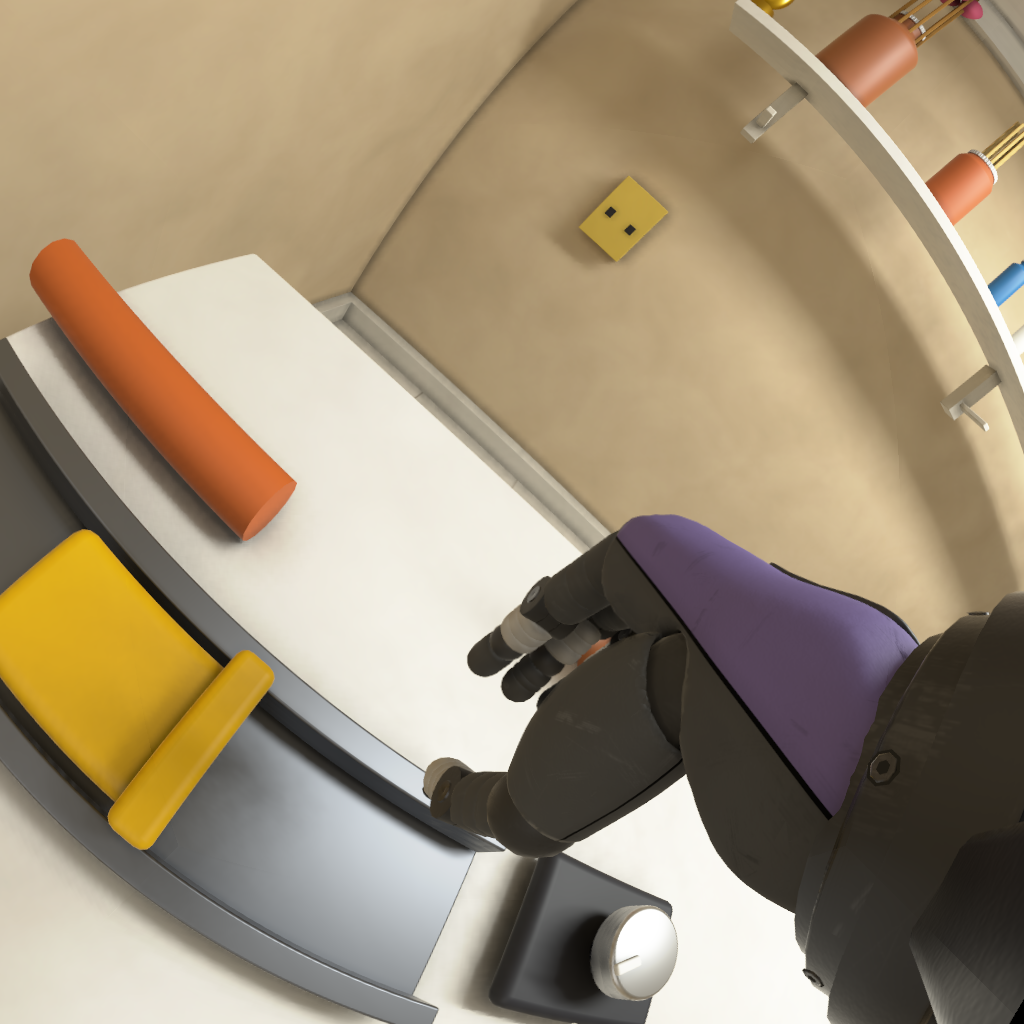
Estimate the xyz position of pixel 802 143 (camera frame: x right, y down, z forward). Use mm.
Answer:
(861, -1092, 995)

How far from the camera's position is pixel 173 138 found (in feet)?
1.73

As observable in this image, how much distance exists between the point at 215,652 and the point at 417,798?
0.14 meters

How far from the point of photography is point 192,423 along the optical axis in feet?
0.90

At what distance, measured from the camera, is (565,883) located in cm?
28.0

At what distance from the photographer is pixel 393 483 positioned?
17.31 inches

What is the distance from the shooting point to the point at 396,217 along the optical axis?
152.1cm

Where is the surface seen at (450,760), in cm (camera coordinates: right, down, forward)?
(-1.9, 7.8, 14.1)

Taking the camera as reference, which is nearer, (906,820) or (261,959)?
(906,820)

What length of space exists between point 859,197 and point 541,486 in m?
1.54

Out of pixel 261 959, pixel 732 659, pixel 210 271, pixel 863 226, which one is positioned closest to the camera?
pixel 732 659

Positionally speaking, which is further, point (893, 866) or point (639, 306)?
point (639, 306)

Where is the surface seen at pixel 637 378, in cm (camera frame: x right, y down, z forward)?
(42.6, -45.3, 159.9)

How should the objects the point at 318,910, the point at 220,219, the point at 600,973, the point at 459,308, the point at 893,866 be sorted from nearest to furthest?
the point at 893,866 → the point at 318,910 → the point at 600,973 → the point at 220,219 → the point at 459,308

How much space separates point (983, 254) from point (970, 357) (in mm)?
363

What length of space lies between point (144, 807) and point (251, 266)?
54.5cm

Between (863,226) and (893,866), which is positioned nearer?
(893,866)

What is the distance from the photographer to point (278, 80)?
59.9 centimetres

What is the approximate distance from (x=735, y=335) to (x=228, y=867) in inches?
66.08

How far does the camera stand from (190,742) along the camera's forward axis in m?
0.16

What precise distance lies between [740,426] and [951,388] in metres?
0.83

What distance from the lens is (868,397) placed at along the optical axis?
1.33m

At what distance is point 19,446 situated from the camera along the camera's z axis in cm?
20.5
